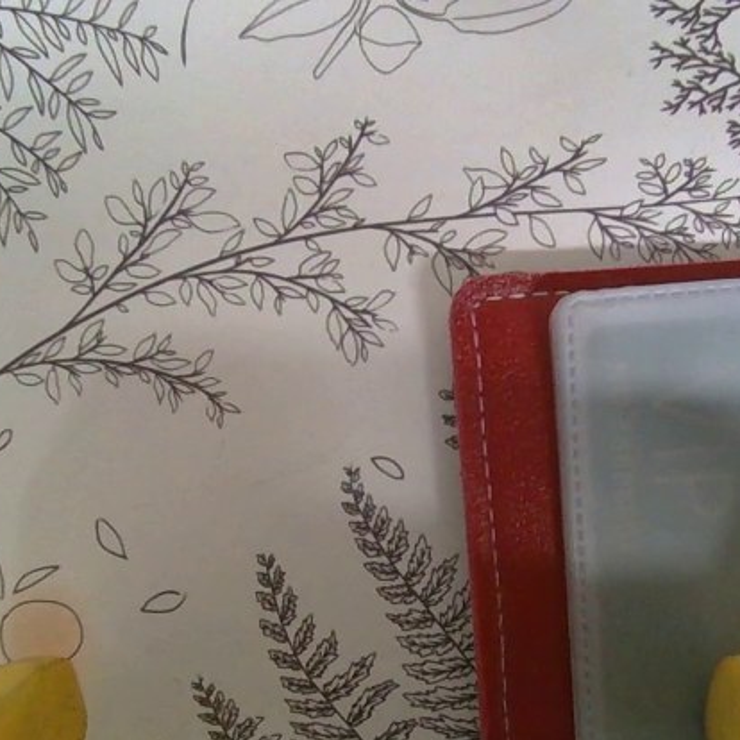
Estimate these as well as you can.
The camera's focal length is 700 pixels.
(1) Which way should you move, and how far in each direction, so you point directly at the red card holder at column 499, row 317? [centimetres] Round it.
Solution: right: 1, up: 5
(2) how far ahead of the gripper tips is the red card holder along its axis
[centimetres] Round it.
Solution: 2
